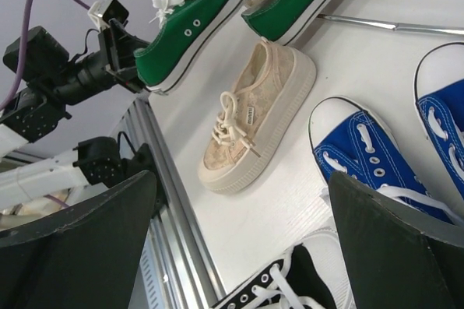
### A point further along the ray from the beige sneaker located at (x=274, y=84) past the green sneaker located at (x=191, y=14) lies on which side of the green sneaker located at (x=191, y=14), left or right?
Left

### Would nudging the green sneaker located at (x=191, y=14) rightward in the camera's view give it more room from the blue sneaker located at (x=455, y=86)?
No

### If a robot mixed up left and right and fetched what it thought was the left one of the blue sneaker located at (x=455, y=86) and the beige sneaker located at (x=274, y=84) in this image, which would it bring, the beige sneaker located at (x=274, y=84) or the blue sneaker located at (x=455, y=86)?
The blue sneaker

### Which of the green sneaker located at (x=191, y=14) or the blue sneaker located at (x=455, y=86) survives longer if the picture is cropped downward from its top?
The blue sneaker

